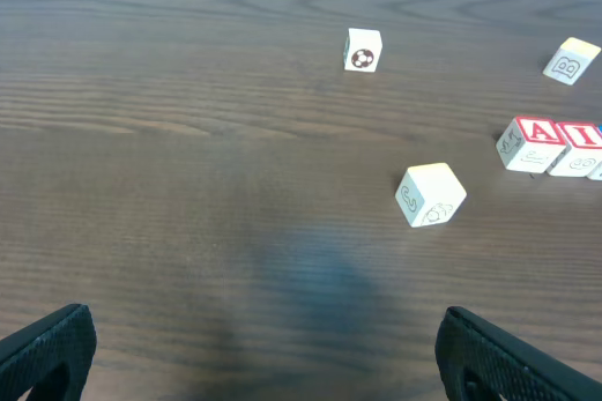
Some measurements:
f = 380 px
### how far sideways is the cube at pixel <528, 143> from the tool tip
In centimetres, please. Round it. Format: JSON Count left as positive.
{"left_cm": -20}

### If we only count the gripper's forward direction, how far is the cube at pixel <528, 143> from the fingertips, in centimetres? Round it. Format: JSON
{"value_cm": 19}

